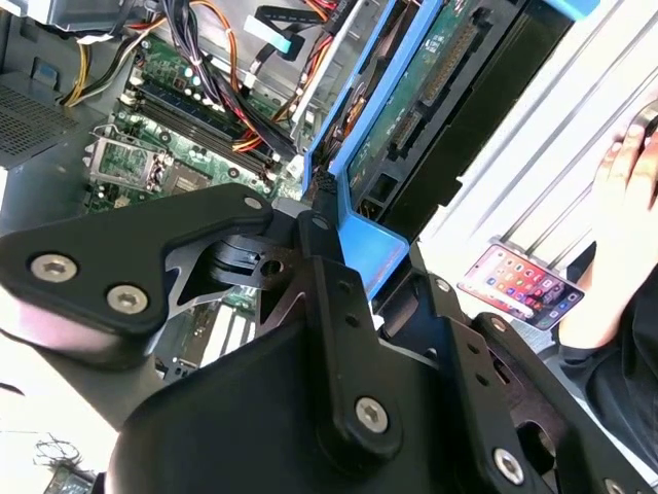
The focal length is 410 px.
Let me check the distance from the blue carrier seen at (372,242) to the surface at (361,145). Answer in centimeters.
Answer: 4.6
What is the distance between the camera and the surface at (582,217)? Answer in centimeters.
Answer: 47.1
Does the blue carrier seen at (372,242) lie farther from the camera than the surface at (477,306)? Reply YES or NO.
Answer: NO
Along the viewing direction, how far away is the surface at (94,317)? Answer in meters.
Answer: 0.061
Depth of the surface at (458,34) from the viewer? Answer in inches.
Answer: 4.3
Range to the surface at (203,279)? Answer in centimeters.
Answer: 10.5
